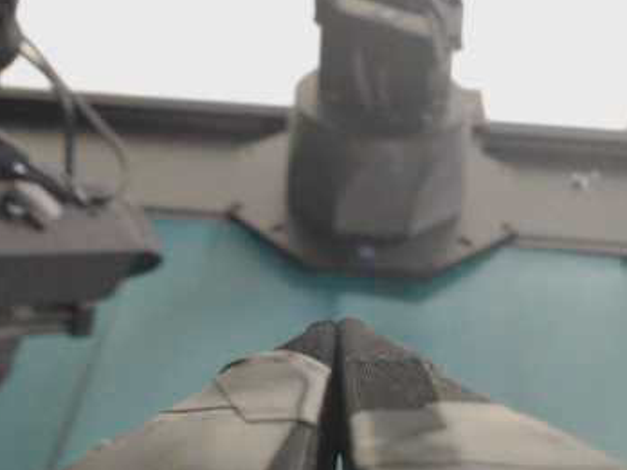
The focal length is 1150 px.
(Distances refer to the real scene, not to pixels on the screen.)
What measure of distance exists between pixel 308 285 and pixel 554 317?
16.4 cm

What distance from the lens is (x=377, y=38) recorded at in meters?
0.727

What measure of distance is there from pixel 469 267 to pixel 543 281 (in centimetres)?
5.2

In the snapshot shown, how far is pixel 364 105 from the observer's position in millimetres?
757

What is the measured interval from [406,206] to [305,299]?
9.3 centimetres

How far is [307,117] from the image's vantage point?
0.760 metres

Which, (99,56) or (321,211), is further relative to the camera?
(99,56)

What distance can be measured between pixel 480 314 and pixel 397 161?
4.49 inches

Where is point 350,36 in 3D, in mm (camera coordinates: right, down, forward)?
(23, -125, 733)

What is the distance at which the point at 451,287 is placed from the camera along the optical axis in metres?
0.773

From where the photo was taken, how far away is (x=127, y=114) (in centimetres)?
93.1

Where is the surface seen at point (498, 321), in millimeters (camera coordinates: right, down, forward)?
(121, 56, 744)

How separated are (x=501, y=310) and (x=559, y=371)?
6.6 cm

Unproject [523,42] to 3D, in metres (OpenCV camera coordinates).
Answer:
(0.272, -0.249, 1.493)

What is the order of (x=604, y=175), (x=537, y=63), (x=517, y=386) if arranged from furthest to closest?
(x=537, y=63), (x=604, y=175), (x=517, y=386)

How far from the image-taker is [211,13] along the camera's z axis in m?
1.511

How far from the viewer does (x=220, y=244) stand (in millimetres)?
802

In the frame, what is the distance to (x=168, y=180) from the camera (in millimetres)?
856

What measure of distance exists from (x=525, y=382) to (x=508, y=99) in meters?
0.898

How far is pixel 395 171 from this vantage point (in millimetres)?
752

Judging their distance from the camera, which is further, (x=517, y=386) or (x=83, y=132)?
(x=83, y=132)

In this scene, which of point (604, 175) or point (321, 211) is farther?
point (604, 175)

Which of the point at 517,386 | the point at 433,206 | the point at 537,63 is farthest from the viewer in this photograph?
the point at 537,63
